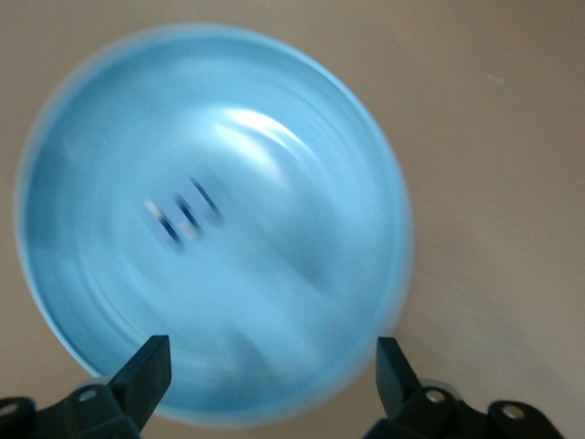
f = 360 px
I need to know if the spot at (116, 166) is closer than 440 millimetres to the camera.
yes
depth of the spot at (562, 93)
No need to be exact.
about 181 millimetres
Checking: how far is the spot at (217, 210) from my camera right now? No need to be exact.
about 194 millimetres
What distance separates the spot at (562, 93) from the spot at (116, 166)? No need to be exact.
about 239 millimetres
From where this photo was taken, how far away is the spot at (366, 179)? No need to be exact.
about 174 millimetres
